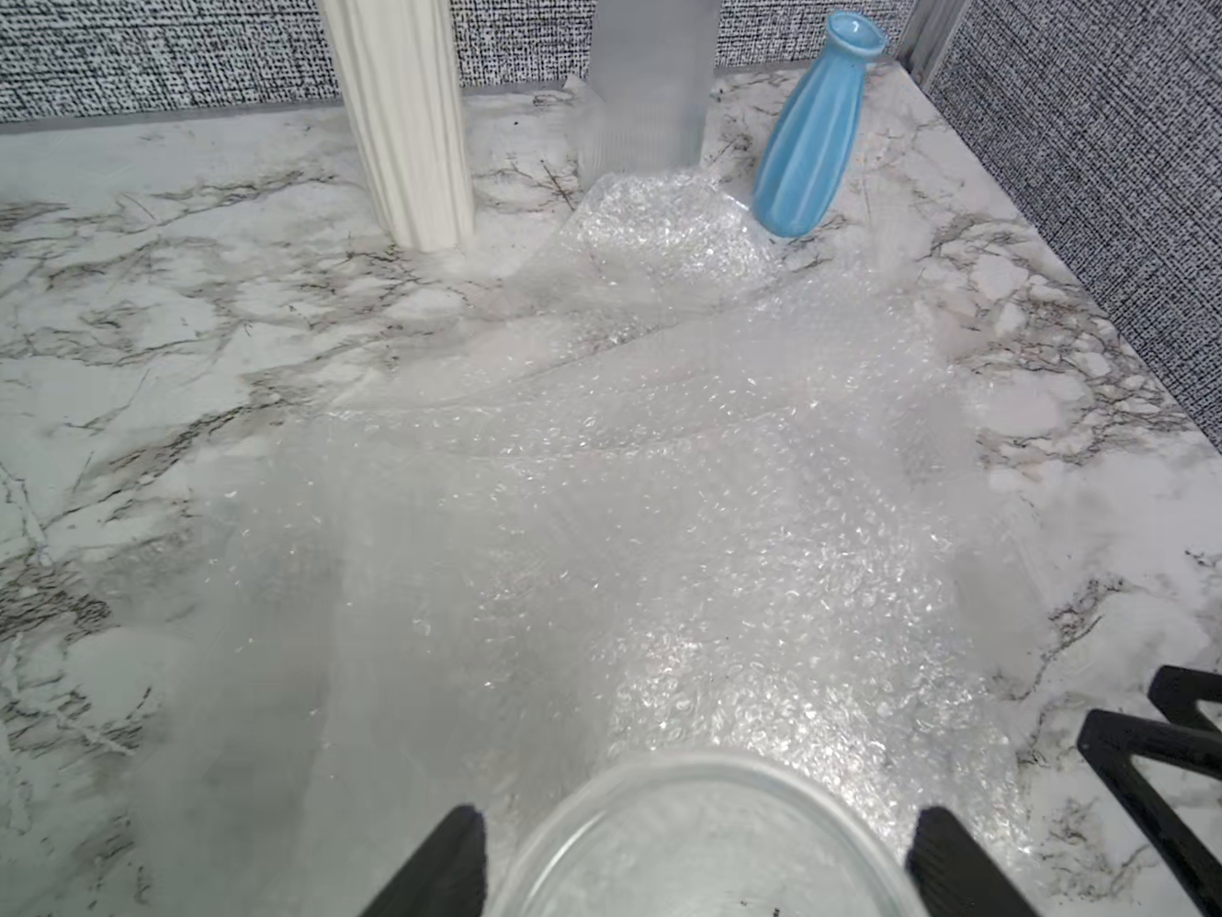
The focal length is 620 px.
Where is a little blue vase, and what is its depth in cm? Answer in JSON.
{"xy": [803, 165], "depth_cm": 41.2}
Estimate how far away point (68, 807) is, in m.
0.234
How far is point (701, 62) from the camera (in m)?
0.372
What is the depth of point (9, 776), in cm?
23.5
